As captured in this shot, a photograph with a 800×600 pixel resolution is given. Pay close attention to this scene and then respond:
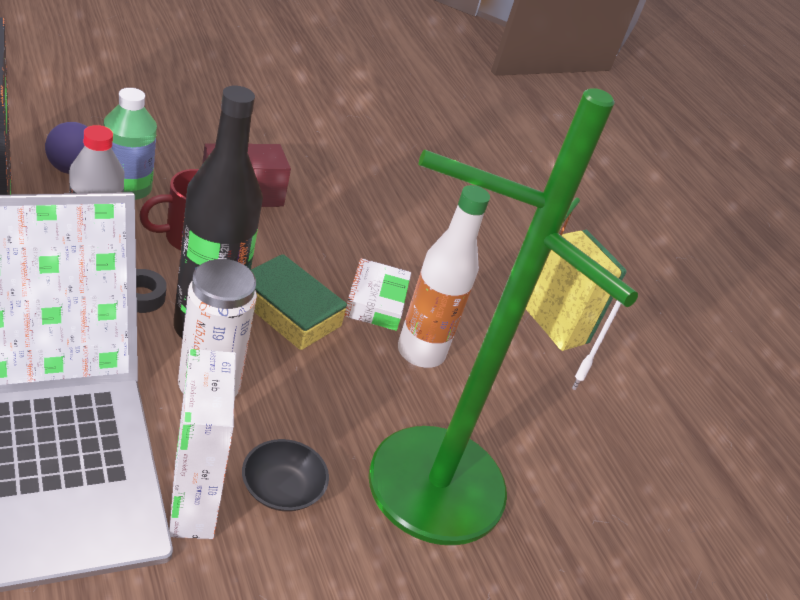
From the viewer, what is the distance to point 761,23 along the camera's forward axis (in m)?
2.254

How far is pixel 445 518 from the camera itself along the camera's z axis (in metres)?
0.932

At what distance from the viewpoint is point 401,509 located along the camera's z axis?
0.927 m

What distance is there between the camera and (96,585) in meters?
0.810

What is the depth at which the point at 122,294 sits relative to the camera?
3.078 feet

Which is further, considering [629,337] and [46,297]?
[629,337]

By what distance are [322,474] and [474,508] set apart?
0.157 m

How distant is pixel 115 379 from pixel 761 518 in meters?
0.718

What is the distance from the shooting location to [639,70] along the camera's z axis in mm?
1883

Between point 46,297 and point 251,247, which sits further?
point 251,247

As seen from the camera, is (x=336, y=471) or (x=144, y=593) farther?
(x=336, y=471)

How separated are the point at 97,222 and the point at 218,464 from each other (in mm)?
276

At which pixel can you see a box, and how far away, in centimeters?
(378, 294), 114.0 centimeters

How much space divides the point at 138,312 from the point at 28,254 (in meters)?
0.191

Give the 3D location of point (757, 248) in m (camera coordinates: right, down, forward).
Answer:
(0.561, -0.081, 1.479)

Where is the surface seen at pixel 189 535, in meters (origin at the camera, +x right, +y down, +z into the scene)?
(-0.193, 0.216, 0.862)

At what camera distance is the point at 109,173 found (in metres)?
1.031

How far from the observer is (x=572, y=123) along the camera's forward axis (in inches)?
27.30

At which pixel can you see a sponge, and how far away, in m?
(572, 294), 0.877 m
